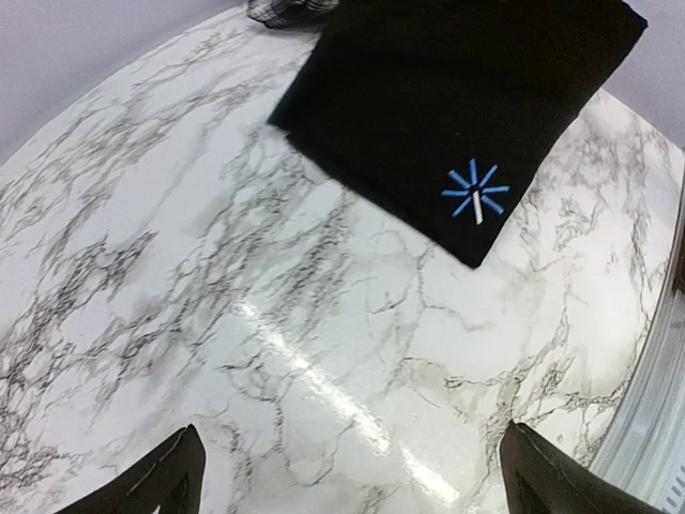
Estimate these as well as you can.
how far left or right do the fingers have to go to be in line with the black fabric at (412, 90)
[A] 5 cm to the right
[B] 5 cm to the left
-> [A]
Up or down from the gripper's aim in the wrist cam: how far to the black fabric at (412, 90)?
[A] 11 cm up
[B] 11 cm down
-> [A]
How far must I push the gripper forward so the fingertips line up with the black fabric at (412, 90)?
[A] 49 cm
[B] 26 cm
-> [B]
